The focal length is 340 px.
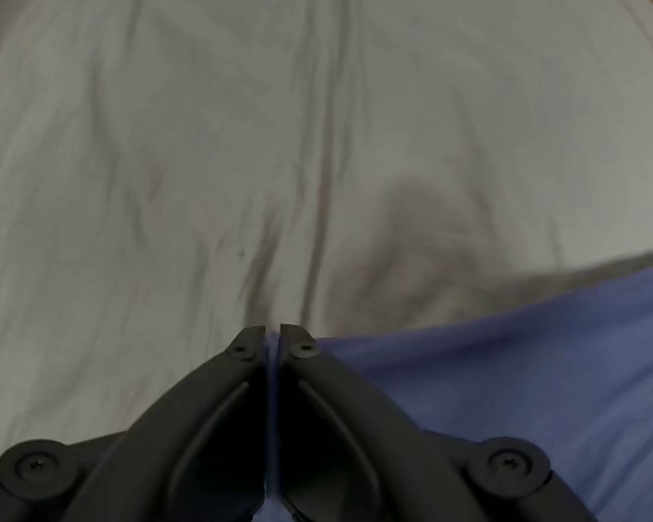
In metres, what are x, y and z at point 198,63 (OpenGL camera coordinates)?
(-0.085, 0.134, -0.190)

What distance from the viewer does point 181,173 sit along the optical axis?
0.17m

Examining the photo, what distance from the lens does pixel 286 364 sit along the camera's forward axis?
0.301ft

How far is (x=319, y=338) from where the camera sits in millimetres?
157

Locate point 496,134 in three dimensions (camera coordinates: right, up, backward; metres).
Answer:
(0.115, 0.076, -0.195)

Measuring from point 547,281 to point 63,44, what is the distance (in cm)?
41.4

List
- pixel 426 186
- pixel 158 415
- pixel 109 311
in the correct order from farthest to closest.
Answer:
pixel 426 186
pixel 109 311
pixel 158 415

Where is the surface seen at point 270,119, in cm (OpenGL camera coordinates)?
(-3.2, 8.3, -18.3)

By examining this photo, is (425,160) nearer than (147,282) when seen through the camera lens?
No

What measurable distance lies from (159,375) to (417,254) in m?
0.14

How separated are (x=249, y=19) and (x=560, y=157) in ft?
0.83

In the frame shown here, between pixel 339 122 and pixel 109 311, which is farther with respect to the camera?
pixel 339 122

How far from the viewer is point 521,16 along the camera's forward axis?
0.782 ft

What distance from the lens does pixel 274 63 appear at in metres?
0.19

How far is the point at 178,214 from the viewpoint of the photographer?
0.541 ft

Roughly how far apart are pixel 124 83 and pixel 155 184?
0.304ft

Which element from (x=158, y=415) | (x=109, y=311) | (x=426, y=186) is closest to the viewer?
(x=158, y=415)

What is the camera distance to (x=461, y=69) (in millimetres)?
207

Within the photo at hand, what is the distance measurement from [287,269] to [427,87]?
15.0cm

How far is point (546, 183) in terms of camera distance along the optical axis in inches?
7.50

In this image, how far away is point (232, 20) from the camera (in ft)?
0.67

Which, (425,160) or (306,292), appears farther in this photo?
(425,160)
